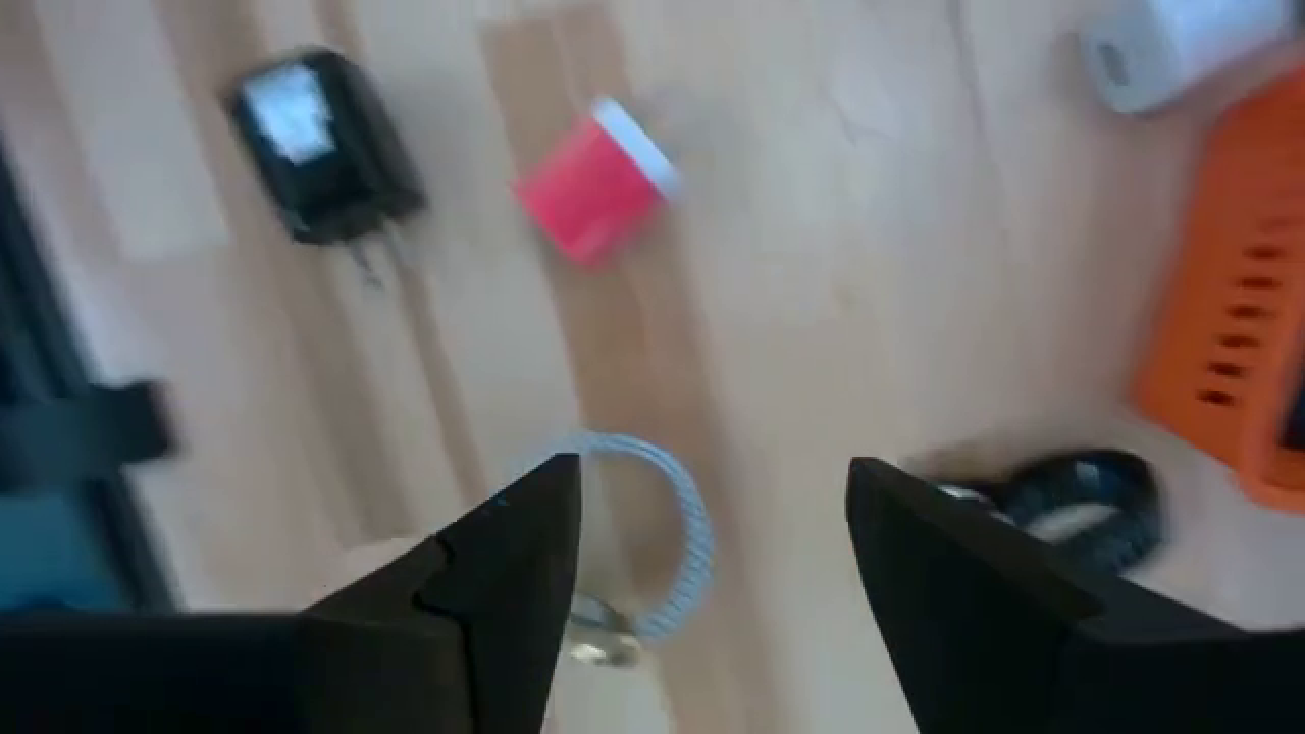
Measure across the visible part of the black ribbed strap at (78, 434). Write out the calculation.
Actual size ≈ 2.4 cm
Edge pixels: (70, 397), (88, 477)
Size in the image = √((88 − 70)² + (477 − 397)²) = 82 px
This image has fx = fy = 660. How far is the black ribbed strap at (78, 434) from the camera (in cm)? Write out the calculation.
Distance = focal length × actual size ÷ size in the image = 660 × 2.4 ÷ 82 = 19.3 cm
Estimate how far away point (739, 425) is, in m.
0.200
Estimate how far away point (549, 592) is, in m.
0.086
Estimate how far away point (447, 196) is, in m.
0.192
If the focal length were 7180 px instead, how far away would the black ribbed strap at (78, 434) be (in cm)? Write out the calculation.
Distance = focal length × actual size ÷ size in the image = 7180 × 2.4 ÷ 82 = 210.1 cm
